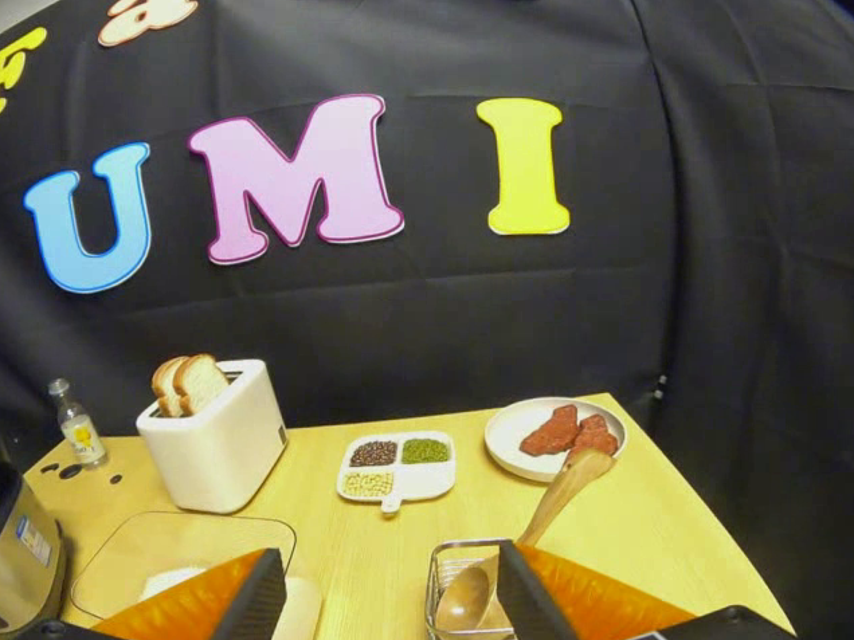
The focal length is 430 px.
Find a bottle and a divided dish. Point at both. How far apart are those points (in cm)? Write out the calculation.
Bottle: pixel (74, 421), depth ≈ 60.1 cm
Divided dish: pixel (396, 468), depth ≈ 55.6 cm
Gap across the image ≈ 55.5 cm
Depth gap = 60.1 - 55.6 = 4.5 cm
Straight-line distance = √(gap across the image² + depth gap²) = √(55.5² + 4.5²) = 55.7 cm
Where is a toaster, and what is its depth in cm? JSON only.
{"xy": [214, 442], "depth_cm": 47.7}
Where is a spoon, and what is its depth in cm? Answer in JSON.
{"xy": [463, 599], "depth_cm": 28.4}
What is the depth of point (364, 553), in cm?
42.1
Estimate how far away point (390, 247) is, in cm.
72.4
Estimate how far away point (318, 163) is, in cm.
65.7
